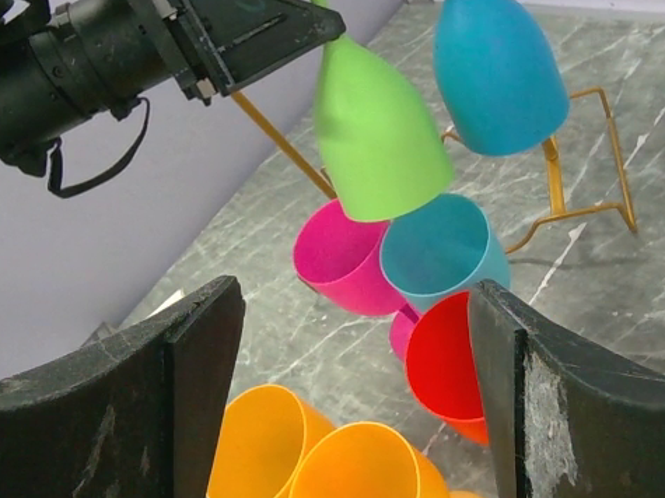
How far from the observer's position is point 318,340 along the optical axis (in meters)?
0.602

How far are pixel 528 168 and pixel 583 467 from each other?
548 mm

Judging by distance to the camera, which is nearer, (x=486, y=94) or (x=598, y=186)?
(x=486, y=94)

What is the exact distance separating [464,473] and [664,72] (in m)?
0.451

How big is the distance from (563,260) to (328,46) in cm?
30.2

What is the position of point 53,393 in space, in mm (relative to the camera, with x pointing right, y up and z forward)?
(-35, -18, 74)

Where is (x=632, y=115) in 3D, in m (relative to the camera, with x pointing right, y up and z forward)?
(0.309, 0.138, 0.537)

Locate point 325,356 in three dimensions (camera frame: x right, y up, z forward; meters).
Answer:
(-0.006, -0.112, 0.586)

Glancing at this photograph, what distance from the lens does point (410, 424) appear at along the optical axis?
1.613 ft

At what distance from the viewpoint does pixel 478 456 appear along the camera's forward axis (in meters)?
0.445

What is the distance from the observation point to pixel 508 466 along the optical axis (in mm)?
106

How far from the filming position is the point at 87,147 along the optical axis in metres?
0.732

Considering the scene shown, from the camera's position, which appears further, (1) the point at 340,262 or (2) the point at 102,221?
(2) the point at 102,221

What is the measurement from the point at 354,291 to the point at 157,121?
484mm

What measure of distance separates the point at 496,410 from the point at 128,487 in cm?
7.2

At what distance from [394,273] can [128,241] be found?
0.535 m

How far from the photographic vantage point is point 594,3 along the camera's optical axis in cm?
66.6

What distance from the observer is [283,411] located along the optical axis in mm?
405

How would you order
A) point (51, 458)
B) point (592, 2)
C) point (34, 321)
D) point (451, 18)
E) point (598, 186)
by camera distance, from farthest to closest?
point (34, 321)
point (592, 2)
point (598, 186)
point (451, 18)
point (51, 458)

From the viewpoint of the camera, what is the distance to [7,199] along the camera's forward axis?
0.704m

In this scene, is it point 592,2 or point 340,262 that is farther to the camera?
point 592,2

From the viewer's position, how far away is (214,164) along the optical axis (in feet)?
2.753

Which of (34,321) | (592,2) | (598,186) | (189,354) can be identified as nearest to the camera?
(189,354)
